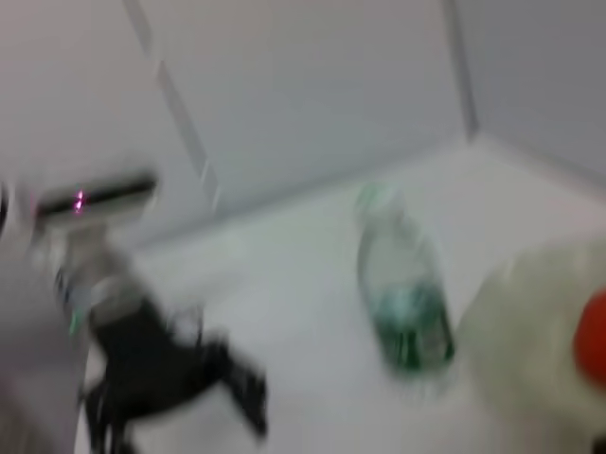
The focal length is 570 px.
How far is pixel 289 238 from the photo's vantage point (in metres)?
0.72

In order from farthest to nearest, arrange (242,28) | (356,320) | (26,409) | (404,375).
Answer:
(26,409) → (242,28) → (356,320) → (404,375)

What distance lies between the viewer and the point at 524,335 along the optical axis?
17.62 inches

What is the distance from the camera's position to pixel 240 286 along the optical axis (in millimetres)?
650

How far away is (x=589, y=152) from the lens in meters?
0.64

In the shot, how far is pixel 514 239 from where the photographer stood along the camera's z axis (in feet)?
1.93

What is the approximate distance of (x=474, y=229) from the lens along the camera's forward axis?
0.63 m

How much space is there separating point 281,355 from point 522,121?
44.7 centimetres

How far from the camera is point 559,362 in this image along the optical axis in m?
0.43

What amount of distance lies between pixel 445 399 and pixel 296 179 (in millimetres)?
492

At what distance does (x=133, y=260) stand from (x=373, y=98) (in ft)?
1.33

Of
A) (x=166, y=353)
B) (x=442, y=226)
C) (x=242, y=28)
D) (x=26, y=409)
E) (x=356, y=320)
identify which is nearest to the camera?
(x=166, y=353)

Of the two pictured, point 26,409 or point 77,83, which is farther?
point 26,409

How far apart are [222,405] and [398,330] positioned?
177 millimetres

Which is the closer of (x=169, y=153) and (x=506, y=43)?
(x=506, y=43)

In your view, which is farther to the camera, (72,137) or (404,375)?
(72,137)

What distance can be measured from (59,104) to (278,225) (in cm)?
32.0

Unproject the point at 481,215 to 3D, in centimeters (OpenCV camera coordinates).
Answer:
(19.4, -1.5, 64.9)

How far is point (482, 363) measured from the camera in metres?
0.45

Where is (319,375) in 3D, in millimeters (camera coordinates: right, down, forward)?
(9, 126, 488)

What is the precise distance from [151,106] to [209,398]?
1.403 ft

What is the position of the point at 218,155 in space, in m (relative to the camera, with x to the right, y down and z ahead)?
(-0.130, -0.104, 0.821)

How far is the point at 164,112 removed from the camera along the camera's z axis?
77.4 cm
